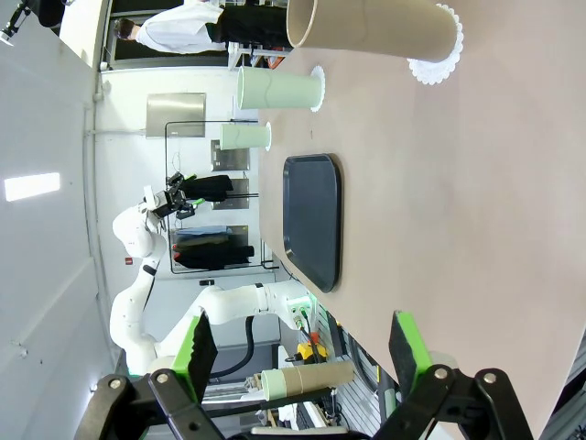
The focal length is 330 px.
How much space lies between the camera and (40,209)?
7.850 feet

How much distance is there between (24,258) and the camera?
6.700ft

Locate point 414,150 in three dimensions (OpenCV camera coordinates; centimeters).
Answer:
(14.3, -9.4, 36.9)

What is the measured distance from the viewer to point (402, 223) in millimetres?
404

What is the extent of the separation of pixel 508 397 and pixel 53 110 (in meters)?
3.646

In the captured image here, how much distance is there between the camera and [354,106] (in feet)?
1.631

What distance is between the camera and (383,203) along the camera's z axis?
445 mm

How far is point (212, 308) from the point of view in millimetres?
1037

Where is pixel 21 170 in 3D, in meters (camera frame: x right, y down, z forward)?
(-2.189, -0.484, 1.991)

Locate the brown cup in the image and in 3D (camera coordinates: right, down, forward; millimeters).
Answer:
[375,27], at (71, -174, 244)

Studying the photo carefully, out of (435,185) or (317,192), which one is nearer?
(435,185)

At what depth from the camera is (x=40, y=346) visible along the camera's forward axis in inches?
82.76

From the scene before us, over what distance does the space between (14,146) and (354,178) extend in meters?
2.657

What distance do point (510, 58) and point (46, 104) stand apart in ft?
11.223

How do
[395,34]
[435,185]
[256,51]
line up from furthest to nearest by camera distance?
1. [256,51]
2. [435,185]
3. [395,34]

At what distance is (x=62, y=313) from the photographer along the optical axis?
8.792 feet

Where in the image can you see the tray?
[313, 221]

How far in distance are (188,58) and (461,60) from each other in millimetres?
4671

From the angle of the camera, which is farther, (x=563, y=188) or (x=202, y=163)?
(x=202, y=163)
